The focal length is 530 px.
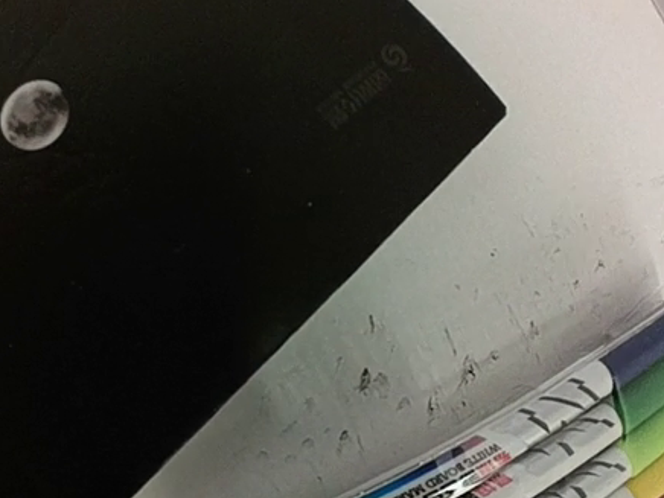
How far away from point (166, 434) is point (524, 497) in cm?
8.0

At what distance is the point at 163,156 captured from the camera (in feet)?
0.30

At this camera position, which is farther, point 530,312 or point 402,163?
point 530,312

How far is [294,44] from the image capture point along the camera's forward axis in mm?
100

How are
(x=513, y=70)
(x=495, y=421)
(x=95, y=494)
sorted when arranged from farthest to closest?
(x=513, y=70), (x=495, y=421), (x=95, y=494)

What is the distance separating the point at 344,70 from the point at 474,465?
87 mm

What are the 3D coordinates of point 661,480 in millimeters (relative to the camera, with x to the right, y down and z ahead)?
(92, 62, 115)

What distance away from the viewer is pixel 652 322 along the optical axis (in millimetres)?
118

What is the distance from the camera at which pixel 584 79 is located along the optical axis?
0.454ft

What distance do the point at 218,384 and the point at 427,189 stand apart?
0.06 m

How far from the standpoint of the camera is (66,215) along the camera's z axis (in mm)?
87

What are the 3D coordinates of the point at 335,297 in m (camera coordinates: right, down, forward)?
(0.001, 0.011, 0.114)

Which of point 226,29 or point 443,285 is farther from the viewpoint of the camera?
point 443,285

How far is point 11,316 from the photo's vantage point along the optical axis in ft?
0.27

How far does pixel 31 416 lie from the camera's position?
0.08 m

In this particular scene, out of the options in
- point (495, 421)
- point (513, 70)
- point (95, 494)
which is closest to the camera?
point (95, 494)

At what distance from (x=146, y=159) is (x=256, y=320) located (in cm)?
3.6

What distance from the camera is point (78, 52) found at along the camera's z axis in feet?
0.29

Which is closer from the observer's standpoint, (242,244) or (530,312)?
(242,244)

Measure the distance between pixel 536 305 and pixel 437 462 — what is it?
0.05 metres

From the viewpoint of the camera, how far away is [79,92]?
89mm

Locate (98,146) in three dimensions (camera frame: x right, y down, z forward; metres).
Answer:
(-0.043, -0.019, 0.089)

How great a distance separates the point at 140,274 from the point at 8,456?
44 mm
